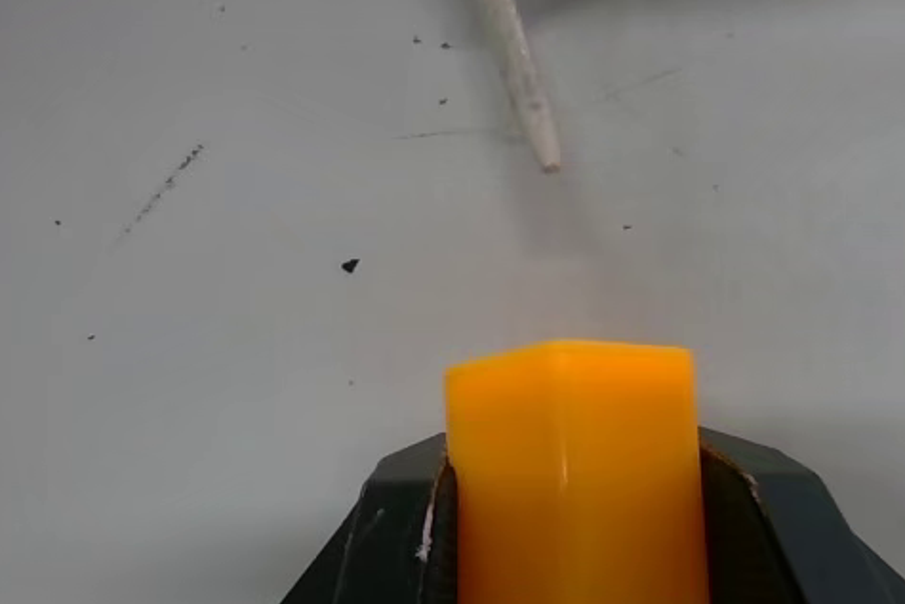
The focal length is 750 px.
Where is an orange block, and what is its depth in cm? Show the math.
Position in the image: (572, 435)
Endpoints: (458, 490), (700, 474)
Size in the image = √((700 - 458)² + (490 - 474)²) = 243 px
Real size ≈ 2.7 cm
Depth = focal length · real size / size in the image = 750 · 2.7 / 243 = 8.3 cm
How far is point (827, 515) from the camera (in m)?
0.071
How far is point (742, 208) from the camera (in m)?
0.114
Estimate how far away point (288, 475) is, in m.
0.106
